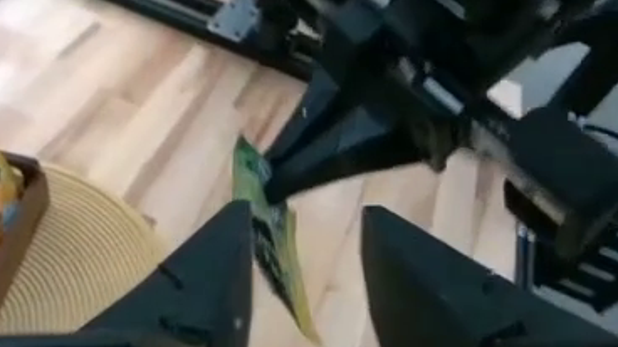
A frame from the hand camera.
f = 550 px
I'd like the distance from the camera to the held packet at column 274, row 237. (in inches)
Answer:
8.6 inches
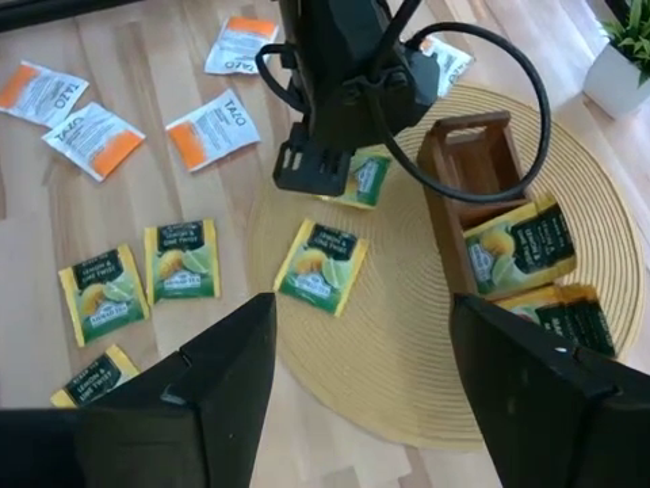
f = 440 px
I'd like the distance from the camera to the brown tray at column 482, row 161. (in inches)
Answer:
15.9 inches
